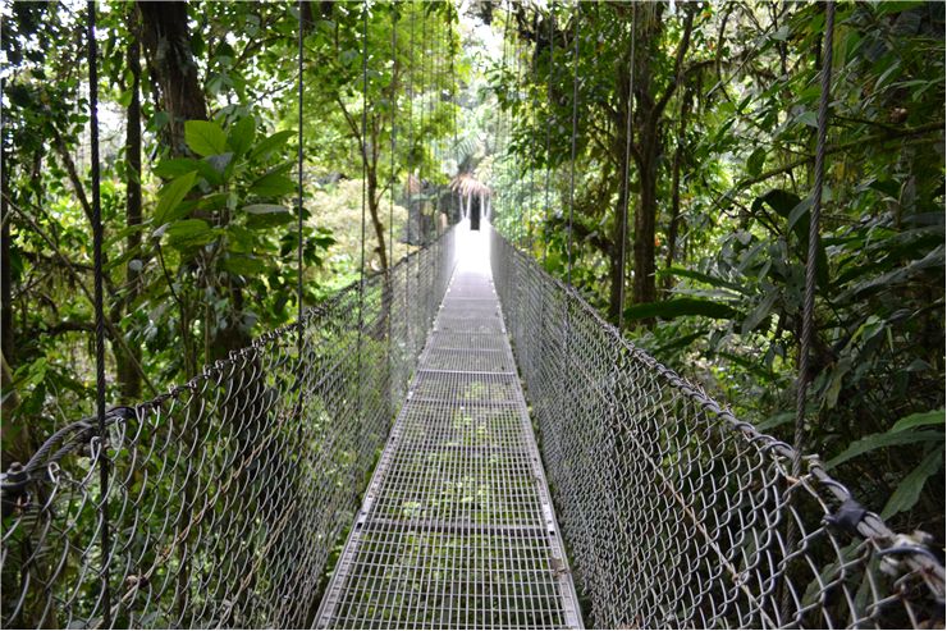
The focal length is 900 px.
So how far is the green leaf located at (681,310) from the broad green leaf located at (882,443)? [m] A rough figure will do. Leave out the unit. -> 1.14
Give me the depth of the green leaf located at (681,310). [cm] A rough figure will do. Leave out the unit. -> 416
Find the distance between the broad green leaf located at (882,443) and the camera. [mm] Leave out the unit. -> 3274
